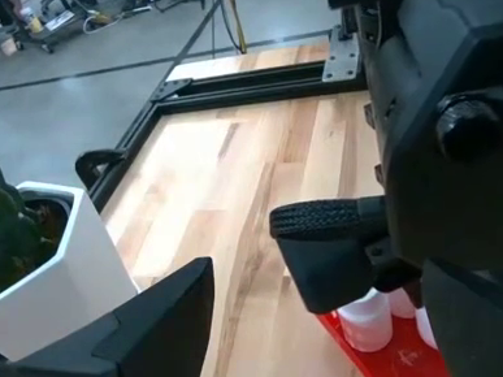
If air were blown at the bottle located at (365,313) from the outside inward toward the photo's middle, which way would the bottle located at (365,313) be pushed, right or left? left
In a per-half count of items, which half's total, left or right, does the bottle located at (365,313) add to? right
